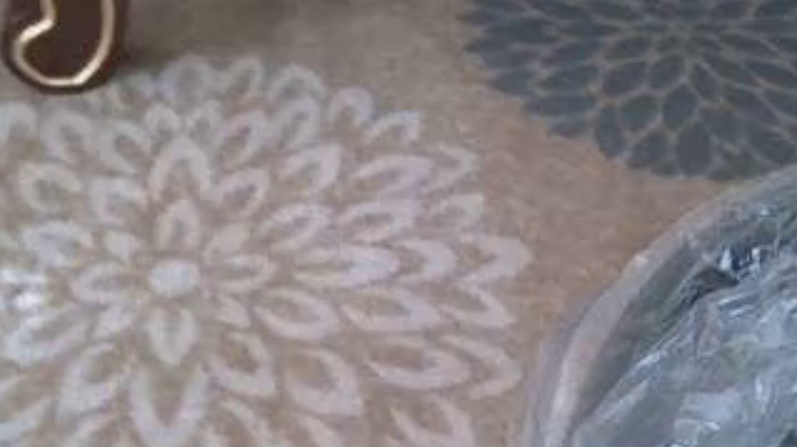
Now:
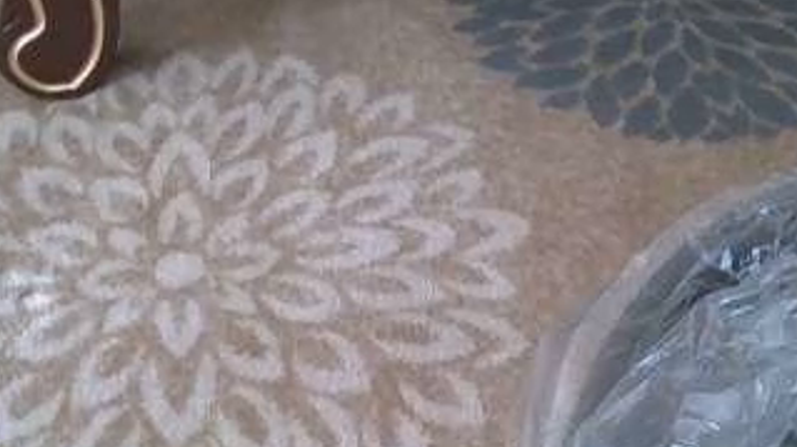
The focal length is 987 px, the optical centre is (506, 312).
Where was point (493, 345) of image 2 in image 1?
[489, 374]
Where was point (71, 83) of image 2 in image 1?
[74, 78]
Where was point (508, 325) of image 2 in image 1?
[504, 355]
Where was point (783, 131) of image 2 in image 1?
[786, 166]
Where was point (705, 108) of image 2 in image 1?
[711, 146]
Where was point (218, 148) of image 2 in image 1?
[221, 155]
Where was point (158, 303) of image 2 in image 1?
[151, 310]
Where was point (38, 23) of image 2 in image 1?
[46, 15]
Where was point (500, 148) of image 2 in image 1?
[505, 173]
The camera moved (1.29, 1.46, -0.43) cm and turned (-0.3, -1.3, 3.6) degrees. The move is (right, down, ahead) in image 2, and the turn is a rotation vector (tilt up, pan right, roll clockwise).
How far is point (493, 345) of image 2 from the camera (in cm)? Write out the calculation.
Match in image 1: (489, 374)
Lens distortion: small
Without the rotation = (489, 374) rotated by (0.3, 1.3, -3.6) degrees = (515, 369)
Disparity in y = 369 - 345 = 24 px
Pixels from centre = 369 - 312 = 57 px
Depth = (focal length * move down - pixels from centre * move ahead) / disparity = (987 * 1.46 - 57 * (-0.43)) / 24 = (1441.02 - (-24.51)) / 24 = 1465.53 / 24 = 61.1 cm
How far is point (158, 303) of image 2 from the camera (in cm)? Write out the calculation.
Match in image 1: (151, 310)
Lens distortion: small
Without the rotation = (151, 310) rotated by (0.3, 1.3, -3.6) degrees = (176, 326)
Disparity in y = 326 - 303 = 23 px
Pixels from centre = 326 - 312 = 14 px
Depth = (focal length * move down - pixels from centre * move ahead) / disparity = (987 * 1.46 - 14 * (-0.43)) / 23 = (1441.02 - (-6.02)) / 23 = 1447.04 / 23 = 62.9 cm
